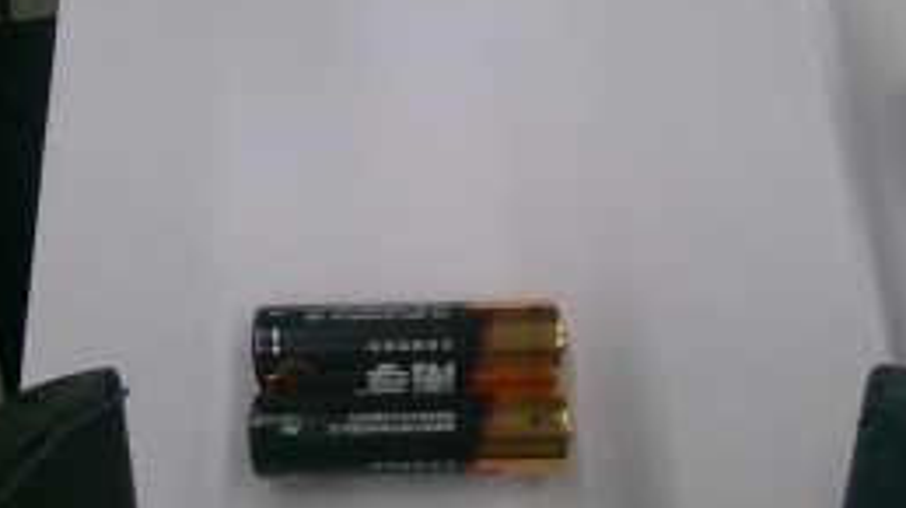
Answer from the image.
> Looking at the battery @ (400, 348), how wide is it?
14mm
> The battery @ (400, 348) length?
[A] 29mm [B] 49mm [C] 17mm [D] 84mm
B
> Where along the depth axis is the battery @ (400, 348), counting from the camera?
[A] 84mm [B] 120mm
B
